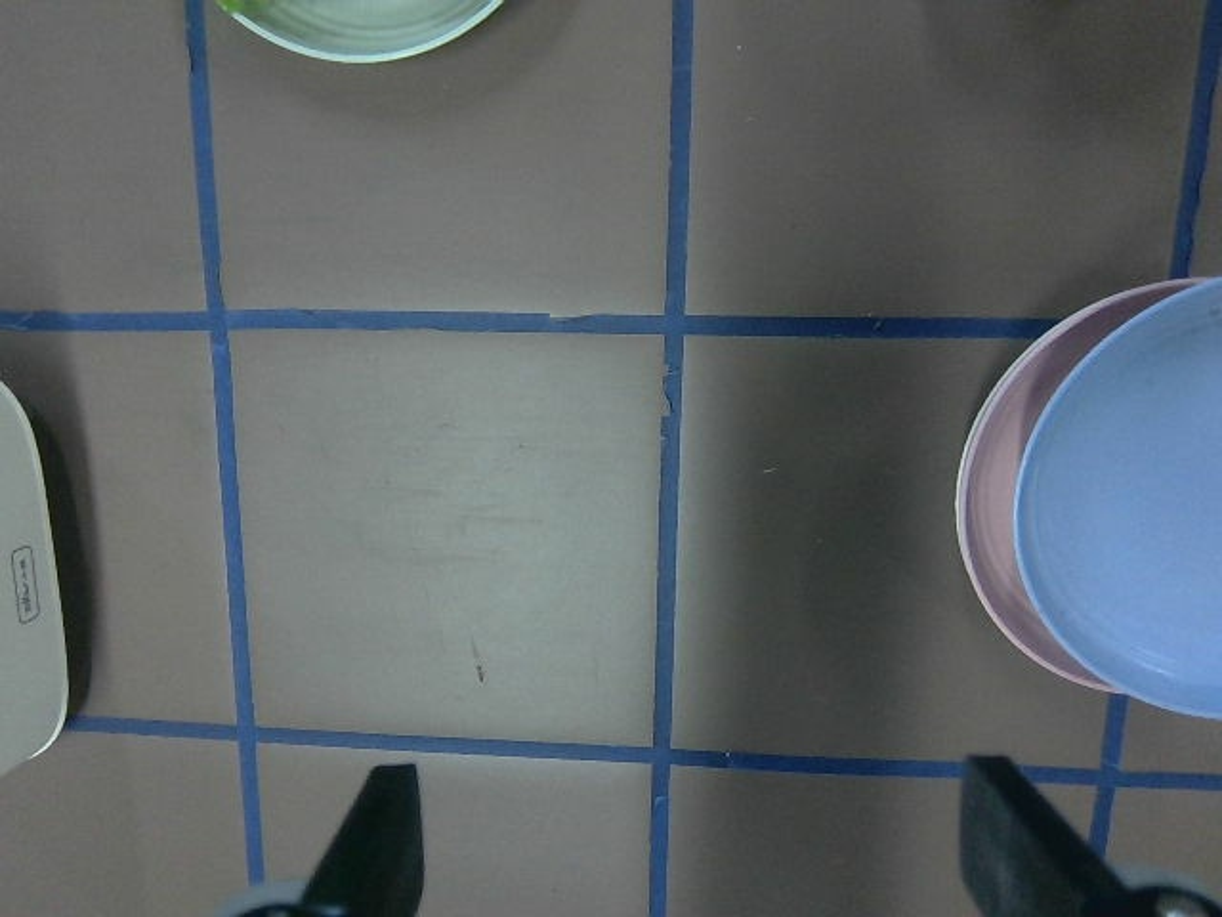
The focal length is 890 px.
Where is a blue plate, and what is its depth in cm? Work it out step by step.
Position in the image: (1117, 501)
Opposite edges: (1117, 329), (1117, 686)
Apparent size = 686 − 329 = 357 px
True size ≈ 17.7 cm
Depth = focal length × true size ÷ apparent size = 890 × 17.7 ÷ 357 = 44.1 cm
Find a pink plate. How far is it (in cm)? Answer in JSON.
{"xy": [1016, 402], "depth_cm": 42.9}
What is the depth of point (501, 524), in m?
0.480
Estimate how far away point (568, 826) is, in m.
0.512
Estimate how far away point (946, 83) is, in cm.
41.9
